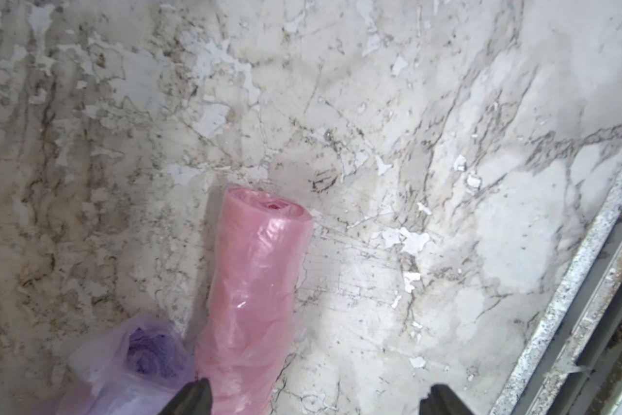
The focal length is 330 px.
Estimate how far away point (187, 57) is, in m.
0.140
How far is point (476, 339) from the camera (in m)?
0.160
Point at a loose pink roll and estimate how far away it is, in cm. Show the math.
Location: (254, 308)
Opposite edges: (207, 308), (292, 324)
Apparent span = √((292 - 207)² + (324 - 308)²) = 86 px
Physical span ≈ 3.6 cm
Depth = focal length · physical span / apparent span = 330 · 3.6 / 86 = 13.8 cm
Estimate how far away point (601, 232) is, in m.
0.148
